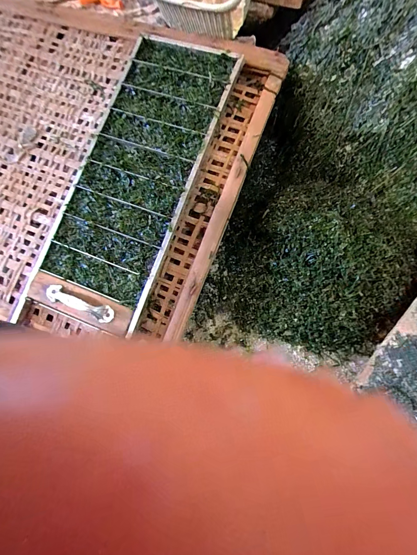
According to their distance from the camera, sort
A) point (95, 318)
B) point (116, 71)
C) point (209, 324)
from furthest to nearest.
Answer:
1. point (116, 71)
2. point (209, 324)
3. point (95, 318)

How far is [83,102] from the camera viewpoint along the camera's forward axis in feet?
2.11

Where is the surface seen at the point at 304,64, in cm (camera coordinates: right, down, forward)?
(23.0, -51.2, 65.2)

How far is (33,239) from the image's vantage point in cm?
59.5

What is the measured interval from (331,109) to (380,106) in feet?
0.33

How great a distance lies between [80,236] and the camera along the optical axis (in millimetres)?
562

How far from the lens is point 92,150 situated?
0.60 meters

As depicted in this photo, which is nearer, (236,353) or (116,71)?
(236,353)

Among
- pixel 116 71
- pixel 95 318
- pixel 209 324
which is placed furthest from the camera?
pixel 116 71

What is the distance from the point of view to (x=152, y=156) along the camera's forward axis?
0.57 m

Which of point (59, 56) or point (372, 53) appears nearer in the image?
point (372, 53)

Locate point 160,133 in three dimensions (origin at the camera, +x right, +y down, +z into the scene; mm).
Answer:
(-102, -305, 574)

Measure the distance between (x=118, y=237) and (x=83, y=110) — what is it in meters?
0.34

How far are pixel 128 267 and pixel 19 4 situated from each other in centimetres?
80.5

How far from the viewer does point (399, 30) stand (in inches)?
22.60

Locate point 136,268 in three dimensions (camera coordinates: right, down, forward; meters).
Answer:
(-0.142, -0.017, 0.536)

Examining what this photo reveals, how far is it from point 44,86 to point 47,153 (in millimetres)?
184

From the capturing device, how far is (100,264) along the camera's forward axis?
548mm

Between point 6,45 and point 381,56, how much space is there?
35.63 inches

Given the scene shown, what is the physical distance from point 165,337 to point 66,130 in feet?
1.75

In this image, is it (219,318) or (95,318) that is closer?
(95,318)

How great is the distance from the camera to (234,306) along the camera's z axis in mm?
593

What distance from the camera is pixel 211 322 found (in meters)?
0.58
